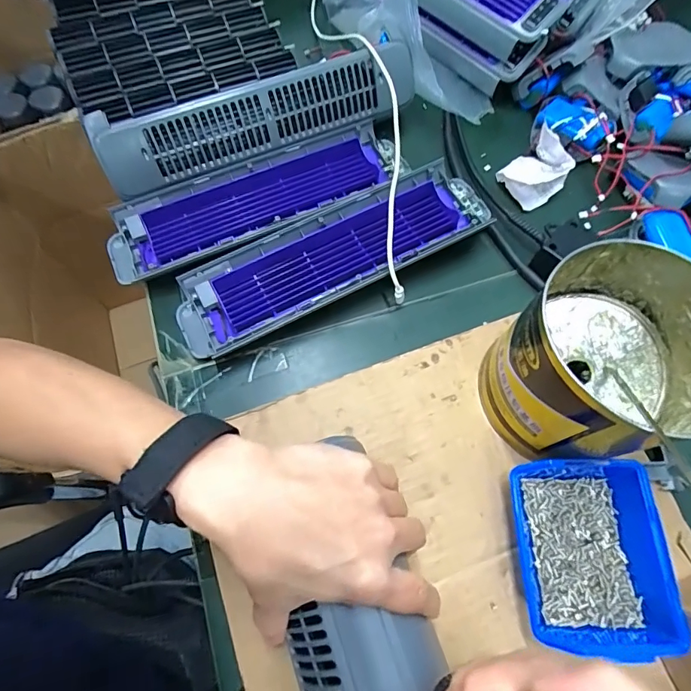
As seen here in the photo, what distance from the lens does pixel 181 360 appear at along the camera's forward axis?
37.5cm

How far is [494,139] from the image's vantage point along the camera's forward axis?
0.479 m

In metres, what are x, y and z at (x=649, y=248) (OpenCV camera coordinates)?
(0.192, -0.062, 0.286)

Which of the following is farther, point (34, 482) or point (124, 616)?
point (34, 482)

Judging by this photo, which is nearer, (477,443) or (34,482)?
(477,443)

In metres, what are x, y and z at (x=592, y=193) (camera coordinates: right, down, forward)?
(0.240, -0.149, 0.439)

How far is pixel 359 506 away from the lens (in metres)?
0.240

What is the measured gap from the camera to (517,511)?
1.063 feet

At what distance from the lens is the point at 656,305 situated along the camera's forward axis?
31.4 cm

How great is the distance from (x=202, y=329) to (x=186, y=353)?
0.94 inches

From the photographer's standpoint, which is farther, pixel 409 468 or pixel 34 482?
pixel 34 482

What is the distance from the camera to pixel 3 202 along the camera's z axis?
29.83 inches

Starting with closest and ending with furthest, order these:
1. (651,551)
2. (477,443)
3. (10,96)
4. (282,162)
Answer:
(651,551), (477,443), (282,162), (10,96)

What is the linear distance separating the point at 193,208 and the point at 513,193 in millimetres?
309

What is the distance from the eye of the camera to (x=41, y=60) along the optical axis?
0.886 meters

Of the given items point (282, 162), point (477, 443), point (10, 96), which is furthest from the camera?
point (10, 96)

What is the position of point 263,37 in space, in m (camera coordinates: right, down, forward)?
(-0.088, -0.332, 0.474)

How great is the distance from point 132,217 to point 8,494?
11.18 inches

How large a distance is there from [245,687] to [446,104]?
52.8cm

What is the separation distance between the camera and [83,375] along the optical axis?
0.261 meters

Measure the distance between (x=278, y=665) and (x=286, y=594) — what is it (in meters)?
0.108

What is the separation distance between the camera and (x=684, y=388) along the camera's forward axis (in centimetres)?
31.0

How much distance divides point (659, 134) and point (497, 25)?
0.623 feet
